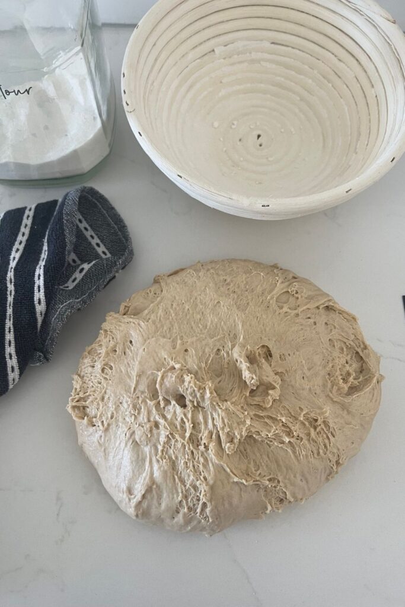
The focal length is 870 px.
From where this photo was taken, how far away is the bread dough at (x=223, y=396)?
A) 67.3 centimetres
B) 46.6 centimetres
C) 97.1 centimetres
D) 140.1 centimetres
A)
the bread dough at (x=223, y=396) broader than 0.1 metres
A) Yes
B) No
A)
